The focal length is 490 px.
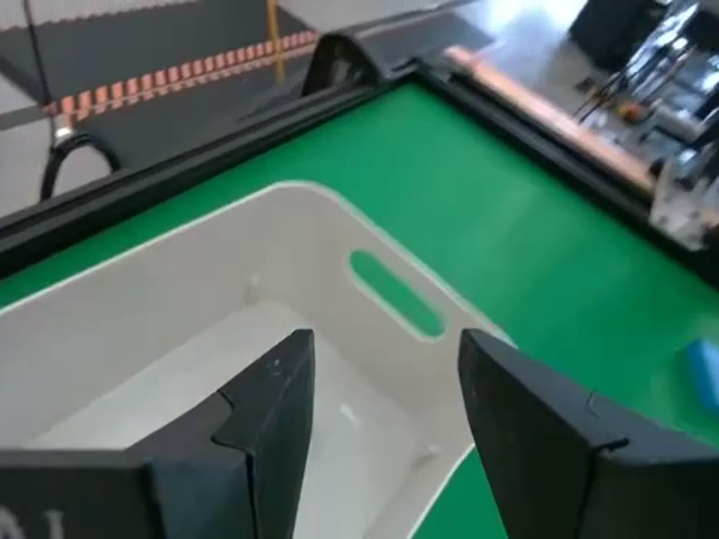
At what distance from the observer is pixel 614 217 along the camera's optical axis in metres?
0.487

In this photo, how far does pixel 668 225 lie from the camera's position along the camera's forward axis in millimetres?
475

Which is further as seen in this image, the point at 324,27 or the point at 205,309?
the point at 324,27

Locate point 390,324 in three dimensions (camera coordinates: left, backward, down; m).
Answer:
(-0.015, -0.236, 0.027)

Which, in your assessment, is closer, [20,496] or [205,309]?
[20,496]

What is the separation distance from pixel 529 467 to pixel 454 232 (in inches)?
12.44

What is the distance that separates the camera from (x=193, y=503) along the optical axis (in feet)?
0.139

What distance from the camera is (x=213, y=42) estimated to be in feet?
6.835

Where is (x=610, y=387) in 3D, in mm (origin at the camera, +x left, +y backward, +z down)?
(-168, -330, 79)

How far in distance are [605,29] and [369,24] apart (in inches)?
71.39

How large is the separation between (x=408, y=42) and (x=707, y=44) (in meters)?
2.236

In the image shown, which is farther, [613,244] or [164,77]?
[164,77]

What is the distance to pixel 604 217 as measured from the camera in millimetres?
483

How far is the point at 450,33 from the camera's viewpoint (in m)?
3.135

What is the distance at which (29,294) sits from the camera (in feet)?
0.748

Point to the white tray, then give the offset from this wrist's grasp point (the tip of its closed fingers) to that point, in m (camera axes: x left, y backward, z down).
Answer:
[310,241], offset (0.031, -0.132, -0.034)

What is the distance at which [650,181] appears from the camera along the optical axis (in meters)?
0.549

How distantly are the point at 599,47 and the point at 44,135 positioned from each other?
3584 mm
